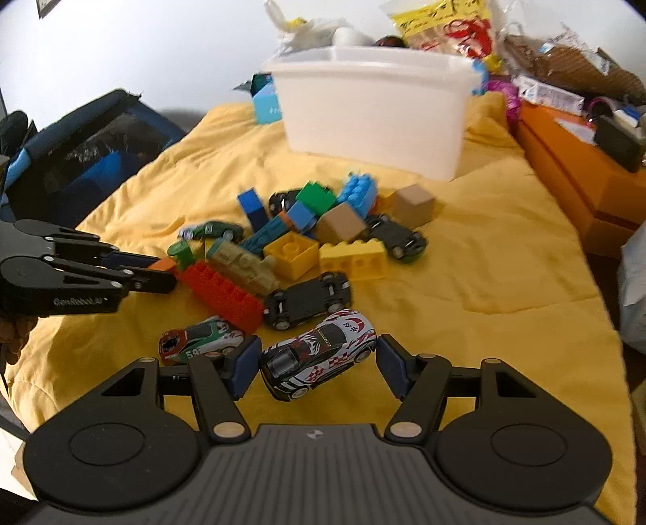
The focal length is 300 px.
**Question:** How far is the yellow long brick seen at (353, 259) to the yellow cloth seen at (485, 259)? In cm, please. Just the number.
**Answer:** 11

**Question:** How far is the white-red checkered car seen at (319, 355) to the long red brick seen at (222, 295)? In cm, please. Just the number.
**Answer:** 11

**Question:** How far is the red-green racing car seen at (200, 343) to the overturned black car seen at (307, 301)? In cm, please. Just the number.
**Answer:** 8

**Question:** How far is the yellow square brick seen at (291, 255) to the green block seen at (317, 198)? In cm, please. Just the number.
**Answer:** 6

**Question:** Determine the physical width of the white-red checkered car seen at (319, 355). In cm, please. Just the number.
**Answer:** 2

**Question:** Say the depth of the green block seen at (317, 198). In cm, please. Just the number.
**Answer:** 25

